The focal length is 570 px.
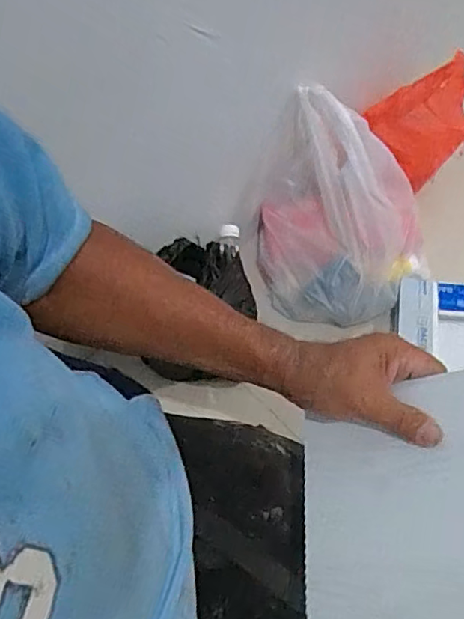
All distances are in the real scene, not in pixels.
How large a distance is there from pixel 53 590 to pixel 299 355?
0.242 meters

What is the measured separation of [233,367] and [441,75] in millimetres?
677

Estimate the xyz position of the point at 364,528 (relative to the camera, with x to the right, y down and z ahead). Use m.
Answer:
(0.110, 0.182, 0.451)

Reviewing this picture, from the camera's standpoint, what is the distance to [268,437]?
60.4cm

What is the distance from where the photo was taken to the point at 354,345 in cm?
46.0

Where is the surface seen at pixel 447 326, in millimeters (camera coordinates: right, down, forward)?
(335, 28, 841)

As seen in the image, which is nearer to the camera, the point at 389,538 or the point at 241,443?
the point at 389,538

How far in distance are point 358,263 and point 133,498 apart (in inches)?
22.15

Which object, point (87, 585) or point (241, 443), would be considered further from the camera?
point (241, 443)

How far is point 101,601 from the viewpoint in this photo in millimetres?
325

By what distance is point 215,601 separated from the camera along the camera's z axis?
49.7cm

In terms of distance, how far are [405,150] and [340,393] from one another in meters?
0.606

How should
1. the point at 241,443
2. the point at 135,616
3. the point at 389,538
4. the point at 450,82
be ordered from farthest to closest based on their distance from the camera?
1. the point at 450,82
2. the point at 241,443
3. the point at 389,538
4. the point at 135,616

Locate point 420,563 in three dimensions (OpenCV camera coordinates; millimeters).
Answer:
(147, 197, 416)

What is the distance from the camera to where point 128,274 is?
0.450 metres

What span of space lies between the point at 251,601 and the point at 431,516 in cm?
19.8

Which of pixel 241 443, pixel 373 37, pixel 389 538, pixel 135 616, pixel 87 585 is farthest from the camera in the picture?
pixel 373 37

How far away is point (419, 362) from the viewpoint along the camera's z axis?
1.487 feet

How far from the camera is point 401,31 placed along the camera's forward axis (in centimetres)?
76.9

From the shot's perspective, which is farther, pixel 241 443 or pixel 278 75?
pixel 278 75

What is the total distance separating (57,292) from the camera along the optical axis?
0.431 metres

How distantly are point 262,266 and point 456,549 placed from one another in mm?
602

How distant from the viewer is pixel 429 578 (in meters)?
0.407
